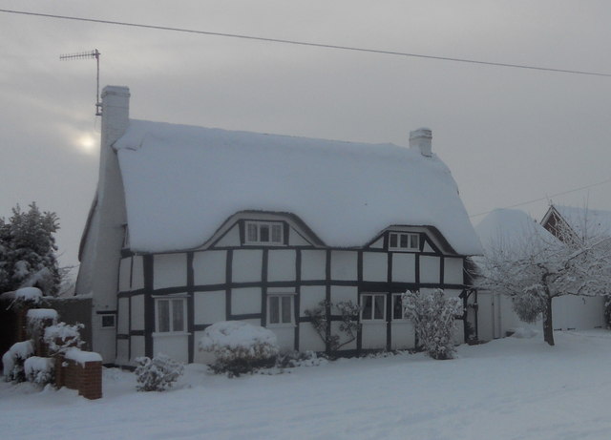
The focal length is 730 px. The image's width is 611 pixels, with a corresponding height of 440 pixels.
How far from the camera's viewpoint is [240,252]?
21375 millimetres

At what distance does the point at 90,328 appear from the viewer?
21.8m

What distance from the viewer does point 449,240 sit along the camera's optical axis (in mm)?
24766

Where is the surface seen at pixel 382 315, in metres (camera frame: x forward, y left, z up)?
(24.03, -2.53, -3.15)

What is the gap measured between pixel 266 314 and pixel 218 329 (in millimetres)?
3094

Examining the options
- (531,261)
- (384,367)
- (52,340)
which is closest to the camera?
(52,340)

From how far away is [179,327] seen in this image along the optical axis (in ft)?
67.2

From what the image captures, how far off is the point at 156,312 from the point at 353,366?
5.79 metres

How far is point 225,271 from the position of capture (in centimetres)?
2106

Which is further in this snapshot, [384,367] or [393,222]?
[393,222]

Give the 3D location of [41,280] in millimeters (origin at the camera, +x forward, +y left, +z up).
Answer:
(20906, 7569, -1725)

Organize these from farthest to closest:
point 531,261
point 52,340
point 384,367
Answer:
point 531,261, point 384,367, point 52,340

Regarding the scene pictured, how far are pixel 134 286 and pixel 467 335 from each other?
12.0 m

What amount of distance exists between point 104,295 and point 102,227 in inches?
81.2

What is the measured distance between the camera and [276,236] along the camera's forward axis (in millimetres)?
22297

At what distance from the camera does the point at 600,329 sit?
33.8 m

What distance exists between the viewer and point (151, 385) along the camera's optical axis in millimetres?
15828

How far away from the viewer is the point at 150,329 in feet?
65.5

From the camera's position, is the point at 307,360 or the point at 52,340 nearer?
the point at 52,340

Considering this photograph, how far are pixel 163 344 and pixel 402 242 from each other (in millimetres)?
8874

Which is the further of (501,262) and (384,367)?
(501,262)

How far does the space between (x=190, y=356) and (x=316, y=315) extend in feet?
13.7

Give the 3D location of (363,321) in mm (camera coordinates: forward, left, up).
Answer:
(23500, -1862, -3262)
